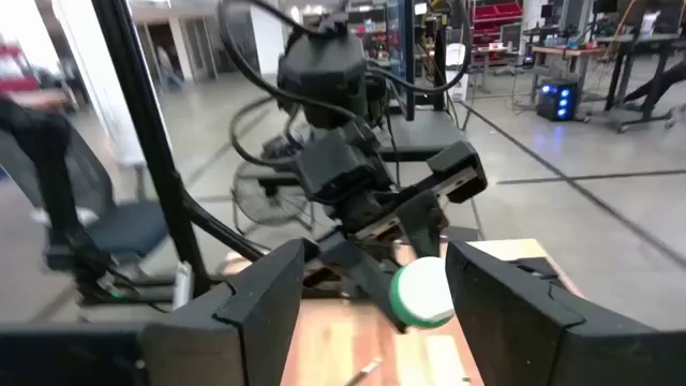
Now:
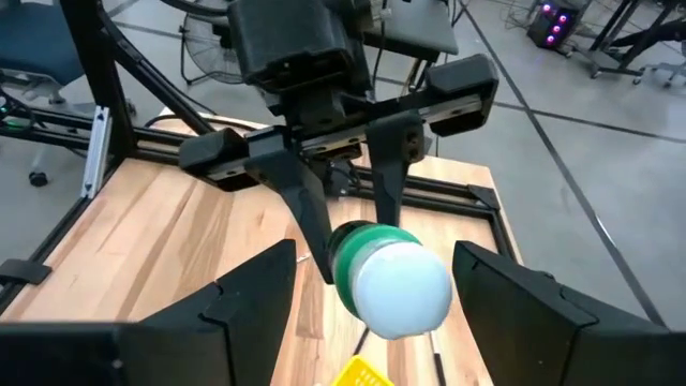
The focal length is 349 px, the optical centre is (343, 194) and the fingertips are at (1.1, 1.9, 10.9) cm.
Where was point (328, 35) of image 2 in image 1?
[353, 159]
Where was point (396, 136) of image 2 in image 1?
[419, 211]
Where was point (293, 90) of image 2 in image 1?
[341, 199]
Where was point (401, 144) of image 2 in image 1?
[425, 216]
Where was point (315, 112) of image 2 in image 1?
[358, 208]
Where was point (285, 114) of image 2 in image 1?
[340, 217]
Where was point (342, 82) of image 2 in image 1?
[371, 184]
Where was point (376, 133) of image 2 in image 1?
[404, 211]
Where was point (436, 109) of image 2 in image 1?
[444, 185]
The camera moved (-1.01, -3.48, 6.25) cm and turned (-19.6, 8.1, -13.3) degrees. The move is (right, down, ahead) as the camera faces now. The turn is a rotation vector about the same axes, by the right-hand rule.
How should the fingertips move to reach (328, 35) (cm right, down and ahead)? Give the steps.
In image 1: (353, 159)
Lens distortion: small
Corrected for the turn = (353, 159) rotated by (19.6, -8.1, 13.3) degrees = (326, 27)
Shift in y = 27 - 35 = -8 px, too small to triangulate
Depth ≈ 14.3 cm
Right of the camera = (x - centre x) · depth / focal length = (328 - 343) · 14.3 / 349 = -0.6 cm
Down from the camera = (y - centre y) · depth / focal length = (35 - 194) · 14.3 / 349 = -6.5 cm
Offset = (right, down, depth) - fingertips = (-0.6, -6.5, 14.3) - (1.1, 1.9, 10.9) = (-1.7, -8.4, 3.4) cm
If I closed now, would that point be between the fingertips? no
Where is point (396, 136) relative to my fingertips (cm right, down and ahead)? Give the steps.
In image 1: (419, 211)
Lens distortion: small
Corrected for the turn = (419, 211) rotated by (19.6, -8.1, 13.3) degrees = (378, 102)
Shift in y = 102 - 136 = -34 px
Pixels from centre = 102 - 194 = -92 px
Depth = (focal length · move down - pixels from centre · move ahead) / shift = (349 · (-3.48) - (-92) · 6.25) / (-34) = (-1214.52 - (-575)) / (-34) = -639.52 / (-34) = 18.8 cm
Right of the camera = (x - centre x) · depth / focal length = (396 - 343) · 18.8 / 349 = 2.9 cm
Down from the camera = (y - centre y) · depth / focal length = (136 - 194) · 18.8 / 349 = -3.1 cm
Offset = (right, down, depth) - fingertips = (2.9, -3.1, 18.8) - (1.1, 1.9, 10.9) = (1.8, -5.0, 7.9) cm
If I closed now, would that point be between the fingertips? no
